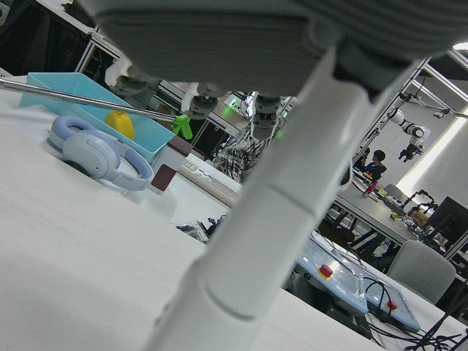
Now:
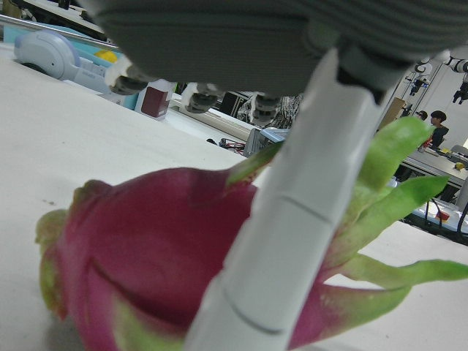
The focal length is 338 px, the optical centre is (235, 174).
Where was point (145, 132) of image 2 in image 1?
[186, 261]
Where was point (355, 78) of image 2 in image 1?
on the gripper
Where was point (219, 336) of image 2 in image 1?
out of view
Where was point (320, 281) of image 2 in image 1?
out of view
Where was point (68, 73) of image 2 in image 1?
[109, 176]
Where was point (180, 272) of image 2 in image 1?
out of view
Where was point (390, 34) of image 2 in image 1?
on the gripper
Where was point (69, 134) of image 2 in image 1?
[139, 290]
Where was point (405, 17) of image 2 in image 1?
on the gripper
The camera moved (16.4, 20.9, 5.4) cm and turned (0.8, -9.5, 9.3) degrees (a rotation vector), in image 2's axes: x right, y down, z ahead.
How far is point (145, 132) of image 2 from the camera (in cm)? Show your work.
Same point in image 1: (186, 261)
Lens distortion: small
Corrected for the turn = (186, 261) rotated by (-0.8, 9.5, -9.3) degrees = (257, 268)
Shift in y = 268 - 132 = 136 px
Pixels from centre = 268 - 174 = 94 px
Depth = (focal length * move down - pixels from centre * move ahead) / shift = (338 * 20.9 - 94 * 5.4) / 136 = (7064.2 - 507.6) / 136 = 6556.6 / 136 = 48.2 cm
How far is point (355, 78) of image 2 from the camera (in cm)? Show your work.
Same point in image 1: it moves with the camera, so can't triangulate
Estimated depth: about 7.0 cm
